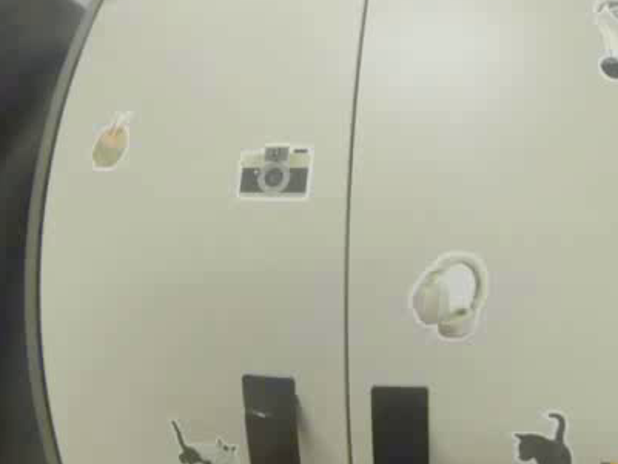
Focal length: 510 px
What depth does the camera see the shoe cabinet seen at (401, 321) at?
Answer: 22.5 centimetres.
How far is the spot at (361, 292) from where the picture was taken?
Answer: 23.4 centimetres.
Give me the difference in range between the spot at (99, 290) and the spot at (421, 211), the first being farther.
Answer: 6.1 centimetres.
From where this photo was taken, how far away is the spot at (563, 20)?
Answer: 21.9 centimetres.
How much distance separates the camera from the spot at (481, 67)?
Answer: 23.1 centimetres.
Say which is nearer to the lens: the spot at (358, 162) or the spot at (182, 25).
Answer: The spot at (358, 162).
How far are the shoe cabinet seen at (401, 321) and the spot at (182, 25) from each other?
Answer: 26.0 centimetres.
